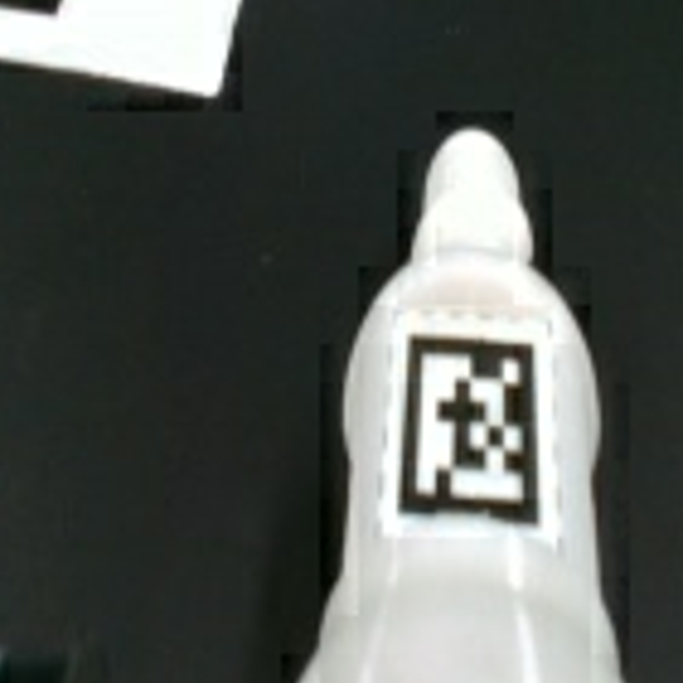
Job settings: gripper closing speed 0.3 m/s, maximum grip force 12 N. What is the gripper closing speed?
The gripper closing speed is 0.3 m/s.

What's the range from the camera to the point at [462, 443]? A rough figure will do.
Depth: 0.11 metres.

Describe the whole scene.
A glossy white object with a narrow rounded tip and a wider body lies against a dark, nearly black background. A square black-and-white marker is stuck on it. Part of a flat white item with a black mark shows in the top left corner.

what is distance of point [89, 467] to the camera
A rough figure will do.
I'd estimate 0.17 metres.

I'd like to know the distance between the point at [462, 443] and point [89, 467]. A rough figure will do.
Close to 0.09 metres.

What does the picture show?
It shows a white, rounded object with a black-and-white marker on it, against a dark background.

